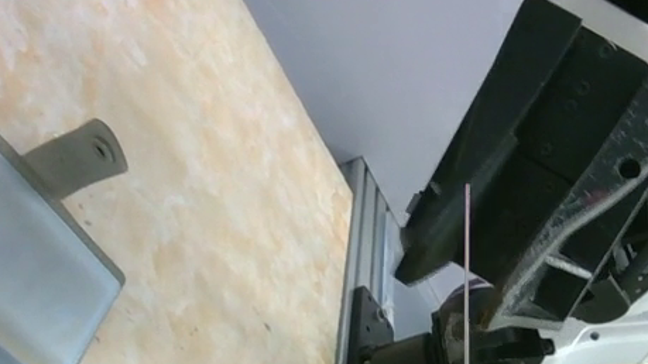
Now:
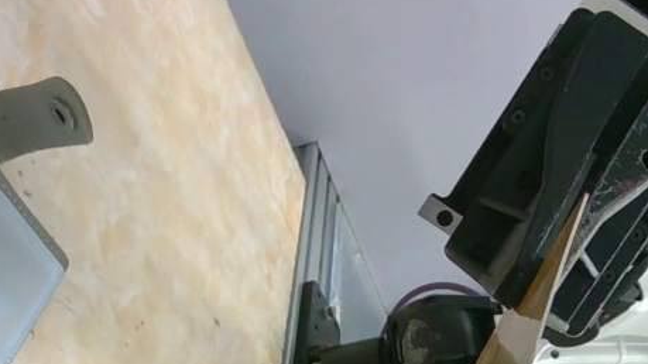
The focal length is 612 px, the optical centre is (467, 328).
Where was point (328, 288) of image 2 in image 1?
[380, 292]
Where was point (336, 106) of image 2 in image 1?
[377, 120]
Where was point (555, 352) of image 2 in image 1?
[595, 333]
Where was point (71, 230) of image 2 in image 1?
[127, 252]
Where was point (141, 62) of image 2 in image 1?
[184, 101]
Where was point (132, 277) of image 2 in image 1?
[184, 289]
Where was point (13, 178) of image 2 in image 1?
[74, 211]
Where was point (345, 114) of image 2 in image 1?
[386, 128]
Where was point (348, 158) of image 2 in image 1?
[393, 169]
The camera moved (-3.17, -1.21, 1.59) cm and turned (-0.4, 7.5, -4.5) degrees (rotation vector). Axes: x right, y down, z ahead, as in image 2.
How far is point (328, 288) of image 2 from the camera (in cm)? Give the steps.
Same point in image 1: (380, 292)
Lens distortion: small
With the camera's turn undone = (380, 292) rotated by (0.4, -7.5, 4.5) degrees = (300, 277)
Shift in x = 300 − 328 = -28 px
Pixels from centre = 300 − 467 = -167 px
Depth = (focal length × move right − pixels from centre × move ahead) ÷ shift = (612 × (-3.17) − (-167) × 1.59) ÷ (-28) = (-1940.04 − (-265.53)) ÷ (-28) = -1674.51 ÷ (-28) = 59.8 cm
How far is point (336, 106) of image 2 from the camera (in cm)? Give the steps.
Same point in image 1: (377, 120)
Lens distortion: small
With the camera's turn undone = (377, 120) rotated by (0.4, -7.5, 4.5) degrees = (310, 100)
Shift in x = 310 − 336 = -26 px
Pixels from centre = 310 − 467 = -157 px
Depth = (focal length × move right − pixels from centre × move ahead) ÷ shift = (612 × (-3.17) − (-157) × 1.59) ÷ (-26) = (-1940.04 − (-249.63)) ÷ (-26) = -1690.41 ÷ (-26) = 65.0 cm
